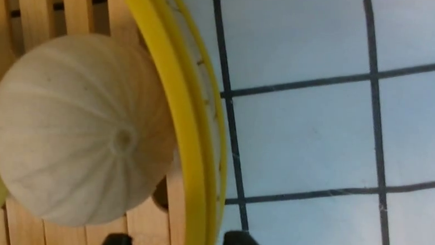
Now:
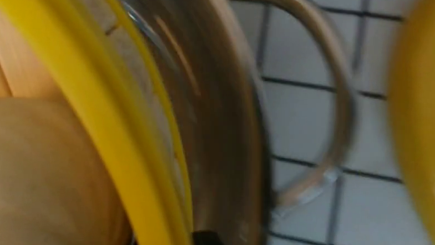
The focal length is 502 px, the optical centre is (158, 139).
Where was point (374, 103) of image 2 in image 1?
out of view
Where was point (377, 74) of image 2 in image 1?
out of view
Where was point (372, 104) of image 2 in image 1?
out of view
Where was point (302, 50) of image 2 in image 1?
out of view
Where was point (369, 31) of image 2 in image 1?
out of view
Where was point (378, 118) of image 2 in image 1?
out of view
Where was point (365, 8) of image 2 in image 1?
out of view
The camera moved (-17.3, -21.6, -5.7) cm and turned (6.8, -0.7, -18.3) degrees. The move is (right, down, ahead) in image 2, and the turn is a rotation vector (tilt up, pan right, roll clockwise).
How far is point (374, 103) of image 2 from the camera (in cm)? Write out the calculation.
In image 1: out of view, so can't triangulate
Depth by eye ≈ 24.5 cm
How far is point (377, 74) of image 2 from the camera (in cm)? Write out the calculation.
In image 1: out of view, so can't triangulate
Depth by eye ≈ 24.4 cm
